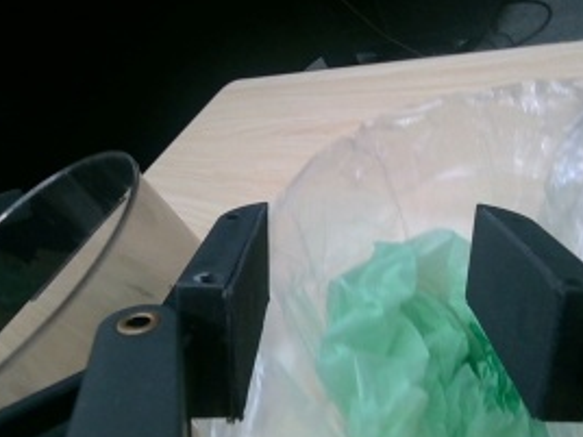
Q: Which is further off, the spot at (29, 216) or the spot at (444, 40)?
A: the spot at (444, 40)
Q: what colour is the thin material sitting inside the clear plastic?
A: it's light green.
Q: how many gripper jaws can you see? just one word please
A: two
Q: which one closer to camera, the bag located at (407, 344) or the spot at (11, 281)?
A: the bag located at (407, 344)
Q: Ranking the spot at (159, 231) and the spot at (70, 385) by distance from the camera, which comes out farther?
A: the spot at (159, 231)
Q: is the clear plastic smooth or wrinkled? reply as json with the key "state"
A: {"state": "wrinkled"}
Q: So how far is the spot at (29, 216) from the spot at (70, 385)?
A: 292 millimeters
